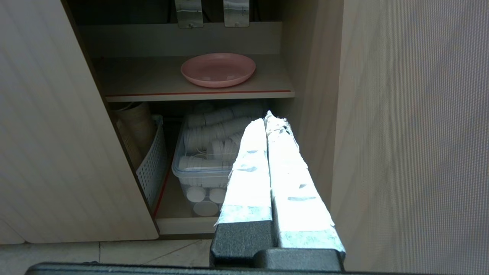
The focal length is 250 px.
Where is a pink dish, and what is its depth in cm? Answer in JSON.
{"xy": [217, 69], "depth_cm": 70.3}
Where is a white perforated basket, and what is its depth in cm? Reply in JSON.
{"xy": [153, 168], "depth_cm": 82.5}
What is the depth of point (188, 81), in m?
0.649
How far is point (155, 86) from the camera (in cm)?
63.3
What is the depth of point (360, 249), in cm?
34.6
